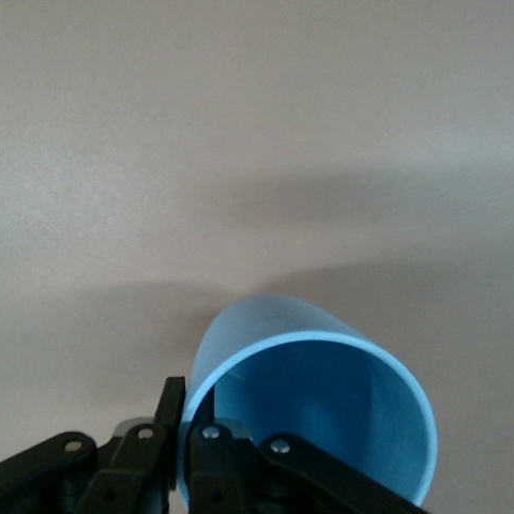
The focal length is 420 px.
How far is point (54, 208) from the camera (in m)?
0.244
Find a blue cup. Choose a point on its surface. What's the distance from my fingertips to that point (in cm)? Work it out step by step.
Where the fingertips would meet: pixel (188, 418), depth ≈ 16.4 cm
Blue cup: pixel (288, 368), depth ≈ 23.0 cm
Ahead = object depth − fingertip depth = 23.0 − 16.4 = 6.6 cm
Right of the fingertips ≈ 5.1 cm
Down from the fingertips ≈ -0.3 cm
Distance = √(ahead² + right² + down²) = √(6.6² + 5.1² + (-0.3)²) = 8.3 cm
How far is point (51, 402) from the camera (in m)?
0.262
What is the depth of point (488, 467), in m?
0.267
